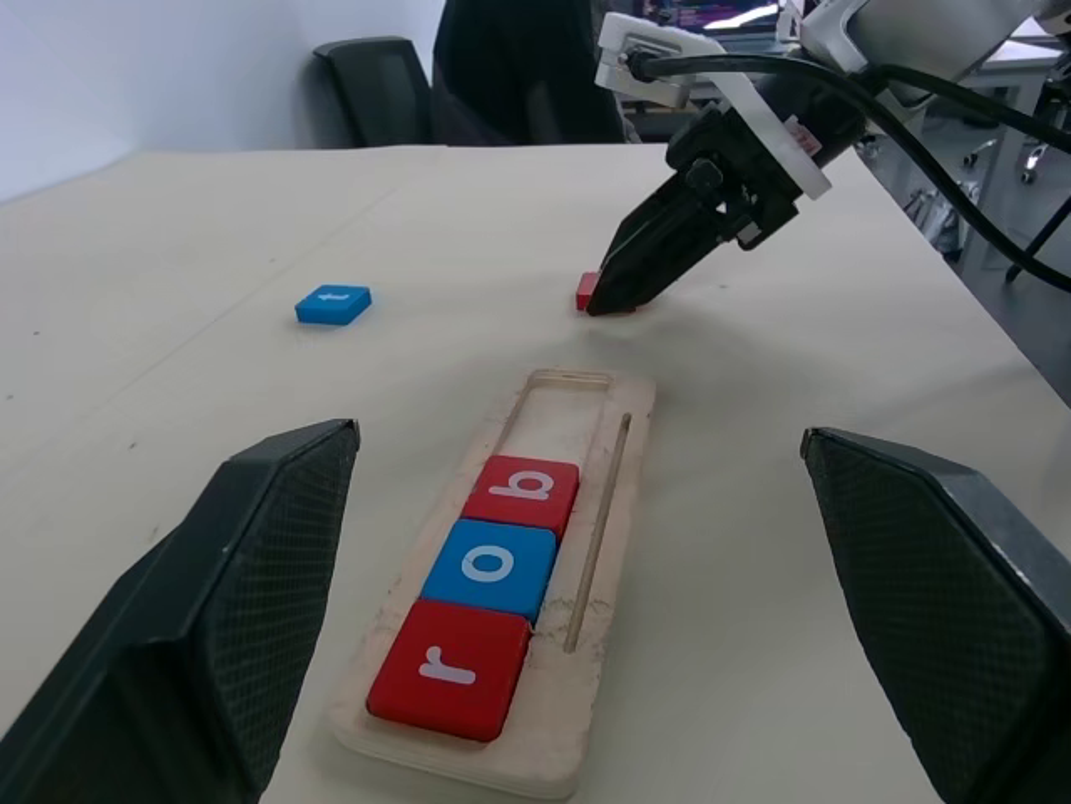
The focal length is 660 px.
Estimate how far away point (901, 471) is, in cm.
7.8
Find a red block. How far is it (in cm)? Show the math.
Pixel: (452, 669)
Opposite edges: (389, 651), (516, 683)
Size in pixels = sqrt((516 - 389)^2 + (683 - 651)^2) = 131 px
Actual size ≈ 3.2 cm
Depth = focal length * actual size / size in pixels = 660 * 3.2 / 131 = 16.1 cm
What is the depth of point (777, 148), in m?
0.249
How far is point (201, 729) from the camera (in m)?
0.061
